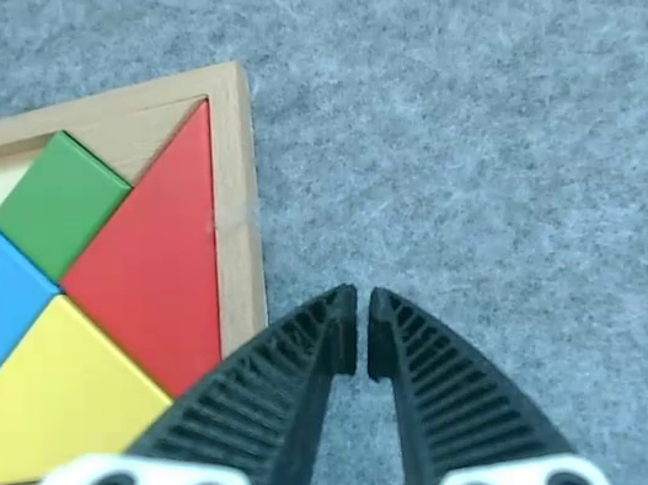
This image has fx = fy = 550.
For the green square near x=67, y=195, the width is 1.4 inches.
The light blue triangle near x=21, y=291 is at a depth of 6.4 inches.
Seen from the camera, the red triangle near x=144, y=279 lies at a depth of 6.2 inches.
